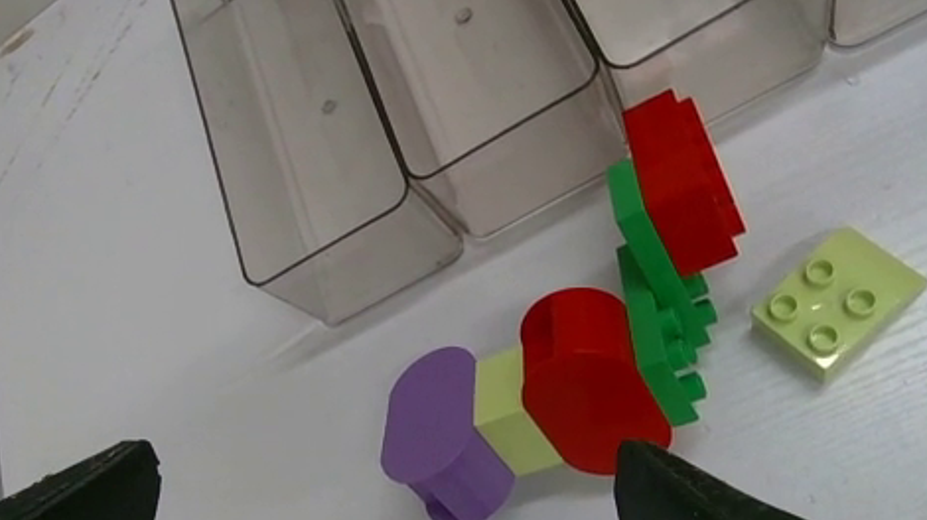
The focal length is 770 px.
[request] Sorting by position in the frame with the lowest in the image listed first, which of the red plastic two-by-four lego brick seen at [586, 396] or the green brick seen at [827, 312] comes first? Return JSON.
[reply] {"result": "the red plastic two-by-four lego brick"}
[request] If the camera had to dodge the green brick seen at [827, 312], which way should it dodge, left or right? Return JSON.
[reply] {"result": "left"}
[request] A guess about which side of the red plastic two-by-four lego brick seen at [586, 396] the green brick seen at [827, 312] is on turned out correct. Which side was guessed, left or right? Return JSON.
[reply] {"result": "right"}
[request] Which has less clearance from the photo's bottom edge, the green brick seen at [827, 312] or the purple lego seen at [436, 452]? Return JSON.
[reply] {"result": "the purple lego"}
